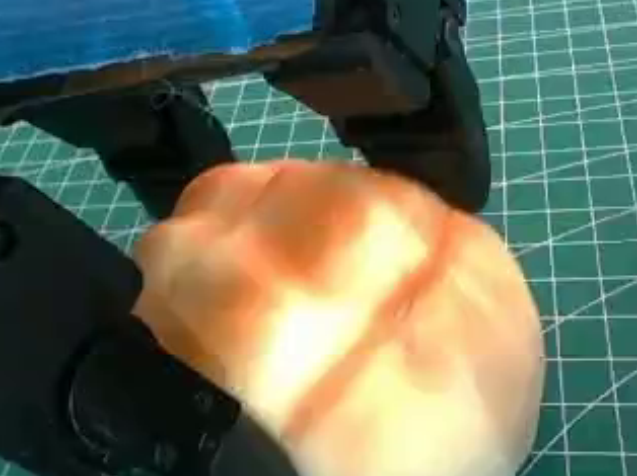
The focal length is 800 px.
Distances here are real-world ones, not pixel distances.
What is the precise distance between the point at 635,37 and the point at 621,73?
1.6cm

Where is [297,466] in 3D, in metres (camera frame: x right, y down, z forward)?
(-0.003, 0.034, 0.122)

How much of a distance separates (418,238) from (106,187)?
0.120 meters

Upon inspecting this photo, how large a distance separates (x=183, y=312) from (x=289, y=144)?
103 millimetres

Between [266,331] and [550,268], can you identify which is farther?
[550,268]

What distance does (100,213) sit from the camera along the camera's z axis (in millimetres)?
218

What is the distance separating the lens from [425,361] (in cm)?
12.8

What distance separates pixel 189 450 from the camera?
0.319ft

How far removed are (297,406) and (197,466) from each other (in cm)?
2.6

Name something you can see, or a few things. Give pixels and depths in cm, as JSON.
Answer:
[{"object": "round bread bun", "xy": [345, 353], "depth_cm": 12.5}]

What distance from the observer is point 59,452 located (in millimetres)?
87

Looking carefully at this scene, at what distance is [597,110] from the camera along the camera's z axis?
0.199 m

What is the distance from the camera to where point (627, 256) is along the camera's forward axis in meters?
0.170

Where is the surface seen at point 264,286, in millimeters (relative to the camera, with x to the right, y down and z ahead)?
(-8, 7, 126)

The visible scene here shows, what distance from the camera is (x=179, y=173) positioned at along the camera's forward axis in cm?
14.2

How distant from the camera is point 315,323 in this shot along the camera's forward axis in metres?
0.124

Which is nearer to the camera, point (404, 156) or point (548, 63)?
point (404, 156)
